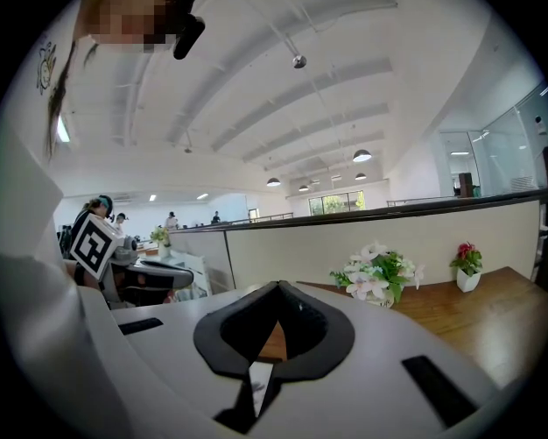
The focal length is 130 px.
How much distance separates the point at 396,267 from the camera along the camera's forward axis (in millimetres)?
254

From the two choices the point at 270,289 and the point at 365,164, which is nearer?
the point at 270,289

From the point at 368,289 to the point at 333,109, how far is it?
3.805 meters

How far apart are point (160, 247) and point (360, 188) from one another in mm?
5707

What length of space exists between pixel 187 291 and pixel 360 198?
5.424 metres

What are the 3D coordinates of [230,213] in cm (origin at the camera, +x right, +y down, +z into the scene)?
(-166.4, -23.3, 492.9)

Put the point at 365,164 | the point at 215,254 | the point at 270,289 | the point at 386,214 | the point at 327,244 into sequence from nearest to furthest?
1. the point at 270,289
2. the point at 386,214
3. the point at 327,244
4. the point at 215,254
5. the point at 365,164

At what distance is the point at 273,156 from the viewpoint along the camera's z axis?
15.038 ft

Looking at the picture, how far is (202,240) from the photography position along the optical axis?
41.81 inches

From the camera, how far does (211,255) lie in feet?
3.291

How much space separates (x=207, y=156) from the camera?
3722mm

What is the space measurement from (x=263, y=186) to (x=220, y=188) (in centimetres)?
186.6

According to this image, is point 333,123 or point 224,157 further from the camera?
point 224,157

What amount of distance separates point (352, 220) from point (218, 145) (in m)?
4.328

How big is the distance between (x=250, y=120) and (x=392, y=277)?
3839 millimetres

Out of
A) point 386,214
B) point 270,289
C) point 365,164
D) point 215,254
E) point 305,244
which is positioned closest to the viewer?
point 270,289

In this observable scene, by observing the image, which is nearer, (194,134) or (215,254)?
(215,254)

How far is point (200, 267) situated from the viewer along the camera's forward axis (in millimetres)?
781

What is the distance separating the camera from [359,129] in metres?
2.959

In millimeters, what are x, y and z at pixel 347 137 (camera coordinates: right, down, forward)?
(2277, -2579, 3378)

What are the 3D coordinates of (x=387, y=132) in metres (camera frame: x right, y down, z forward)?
(3.387, -2.597, 2.720)

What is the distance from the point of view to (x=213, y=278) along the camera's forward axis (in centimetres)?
104.3

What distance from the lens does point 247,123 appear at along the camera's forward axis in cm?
292.6
